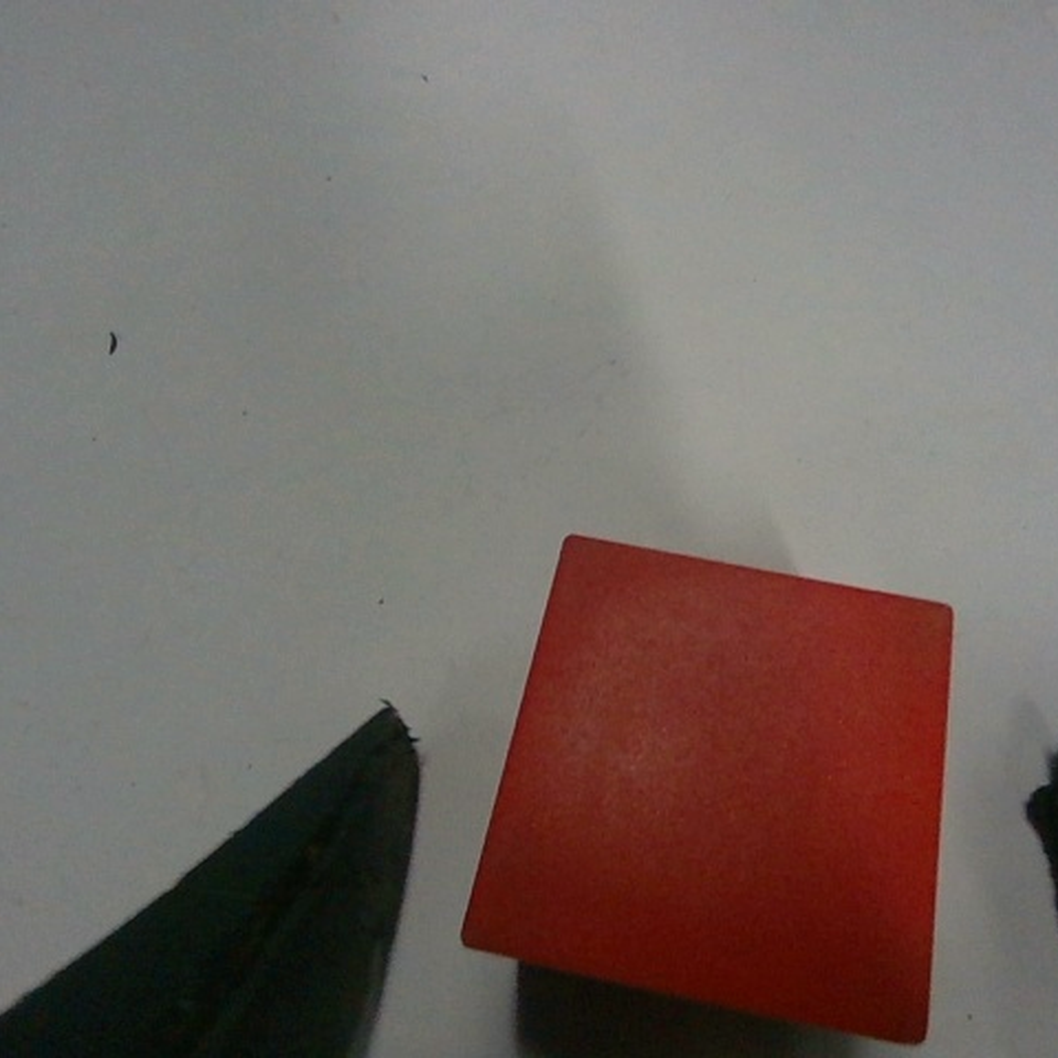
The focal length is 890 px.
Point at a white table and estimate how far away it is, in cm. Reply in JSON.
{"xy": [366, 333], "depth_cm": 13.8}
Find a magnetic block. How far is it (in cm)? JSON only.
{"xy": [721, 783], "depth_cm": 7.9}
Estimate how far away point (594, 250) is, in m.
0.145
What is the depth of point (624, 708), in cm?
8.3
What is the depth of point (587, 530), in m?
0.123
